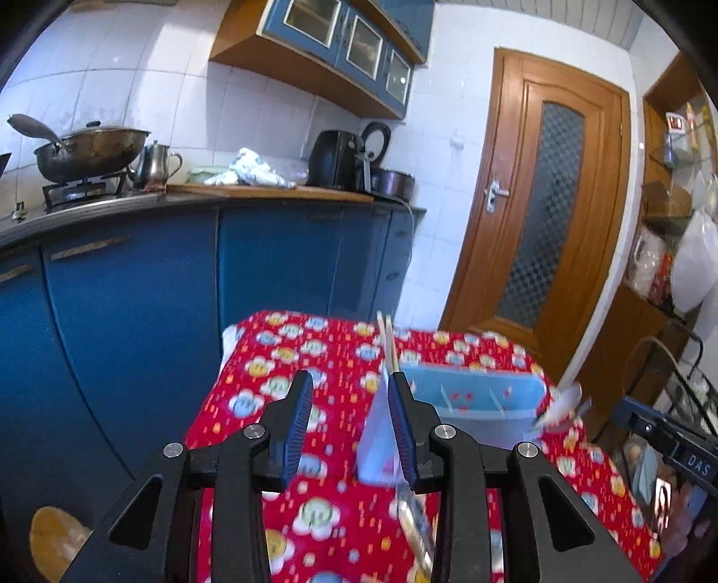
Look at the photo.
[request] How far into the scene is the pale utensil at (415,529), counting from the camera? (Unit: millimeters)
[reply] Along the camera's viewing axis, the pale utensil at (415,529) is 183 mm out.
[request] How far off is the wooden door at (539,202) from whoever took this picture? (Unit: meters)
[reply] The distance from the camera to the wooden door at (539,202) is 1.120 m.
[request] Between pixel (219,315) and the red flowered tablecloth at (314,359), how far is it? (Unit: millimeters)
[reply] The distance separating the red flowered tablecloth at (314,359) and pixel (219,315) is roughly 337 mm.
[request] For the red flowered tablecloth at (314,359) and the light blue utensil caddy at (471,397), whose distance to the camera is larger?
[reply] In this photo, of the red flowered tablecloth at (314,359) and the light blue utensil caddy at (471,397), the more distant one is the red flowered tablecloth.
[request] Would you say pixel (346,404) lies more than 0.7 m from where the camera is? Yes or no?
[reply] No
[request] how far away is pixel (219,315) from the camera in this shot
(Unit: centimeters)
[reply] Measured from the camera, pixel (219,315) is 60.7 cm away.
